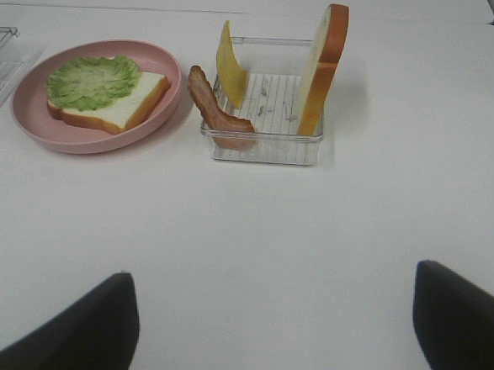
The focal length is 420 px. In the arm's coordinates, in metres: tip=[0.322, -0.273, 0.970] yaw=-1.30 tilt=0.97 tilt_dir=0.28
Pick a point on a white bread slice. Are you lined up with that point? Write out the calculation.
White bread slice: pixel (131, 109)
Spot straight below the gripper: below the picture
Error right in the picture ≈ -0.161 m
Error up in the picture ≈ 0.323 m
Picture right, in the arm's axes = (cos(yaw), sin(yaw)) = (cos(-1.30), sin(-1.30)) = (0.267, -0.964)
Picture up, in the arm's axes = (-sin(yaw), cos(yaw)) = (0.964, 0.267)
Move = error right × picture right + error up × picture up = -0.161 × (0.267, -0.964) + 0.323 × (0.964, 0.267) = (0.268, 0.241) m
New position = tip + move = (0.322, -0.273) + (0.268, 0.241) = (0.590, -0.032) m
Length of the move = √(0.268² + 0.241²) = 0.360 m
Lined up (within 0.02 m)? 0.360 ≥ 0.02, so no
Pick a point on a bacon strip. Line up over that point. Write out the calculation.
Bacon strip: pixel (217, 119)
Spot straight below the gripper: below the picture
Error right in the picture ≈ -0.052 m
Error up in the picture ≈ 0.279 m
Picture right, in the arm's axes = (cos(yaw), sin(yaw)) = (cos(-1.30), sin(-1.30)) = (0.267, -0.964)
Picture up, in the arm's axes = (-sin(yaw), cos(yaw)) = (0.964, 0.267)
Move = error right × picture right + error up × picture up = -0.052 × (0.267, -0.964) + 0.279 × (0.964, 0.267) = (0.255, 0.125) m
New position = tip + move = (0.322, -0.273) + (0.255, 0.125) = (0.577, -0.148) m
Length of the move = √(0.255² + 0.125²) = 0.284 m
Lined up before moving (within 0.02 m)? 0.284 ≥ 0.02, so no
